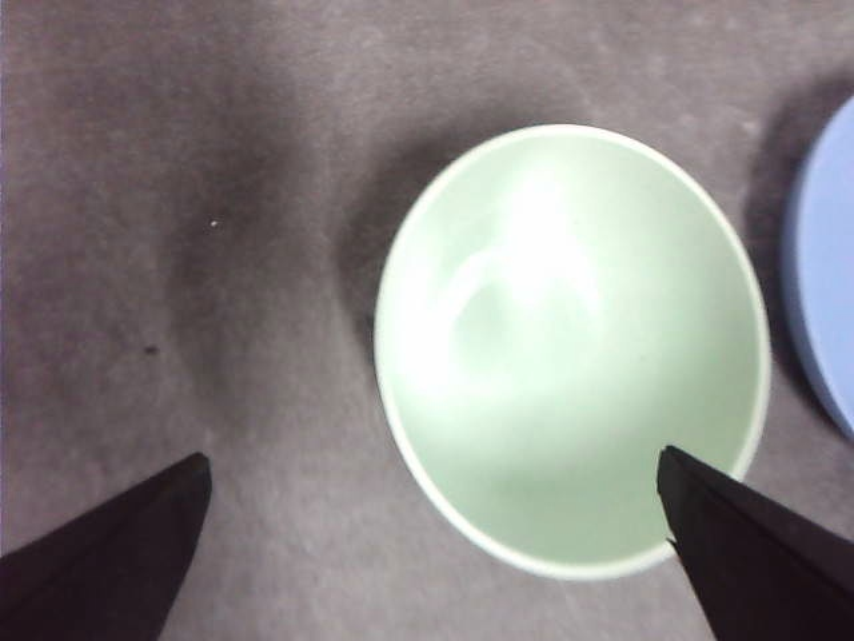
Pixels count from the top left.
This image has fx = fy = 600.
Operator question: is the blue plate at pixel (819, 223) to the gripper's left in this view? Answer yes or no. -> no
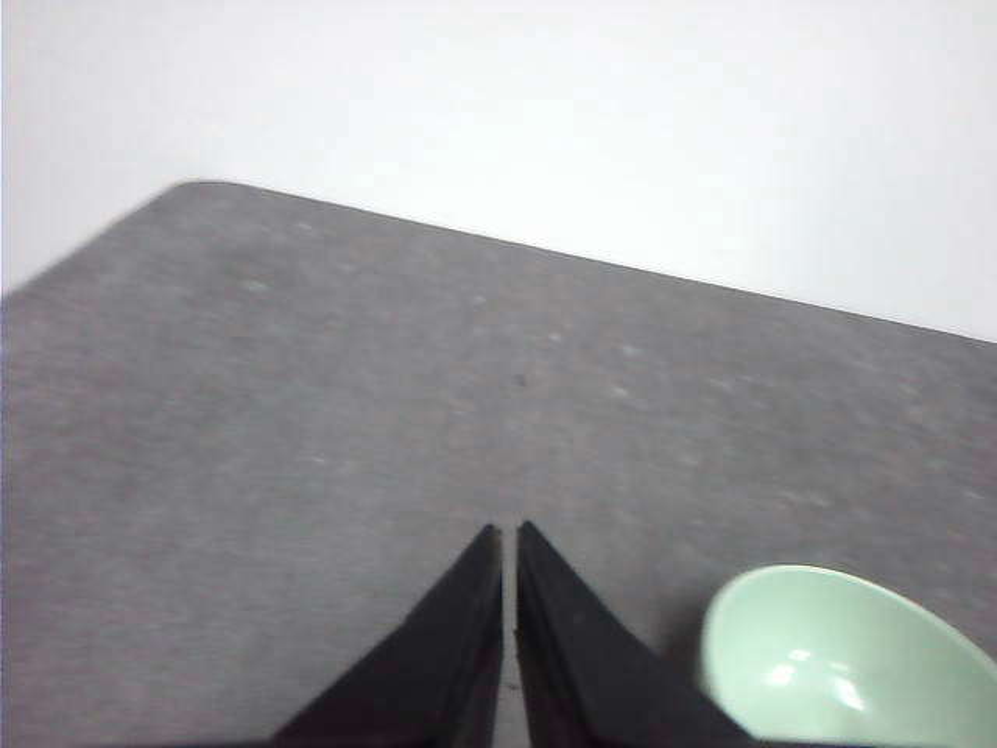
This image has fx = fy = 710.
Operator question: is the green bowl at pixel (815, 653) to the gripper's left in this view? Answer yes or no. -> no
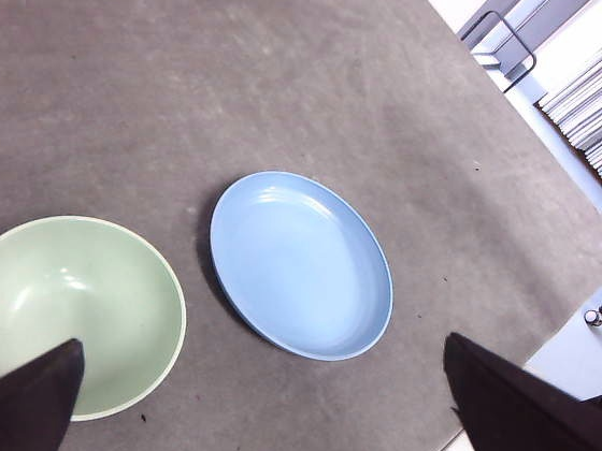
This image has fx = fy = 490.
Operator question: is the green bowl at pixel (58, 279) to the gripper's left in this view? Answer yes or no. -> yes
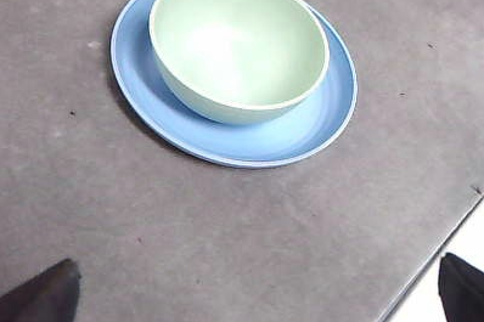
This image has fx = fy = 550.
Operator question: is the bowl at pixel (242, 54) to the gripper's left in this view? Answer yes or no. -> yes
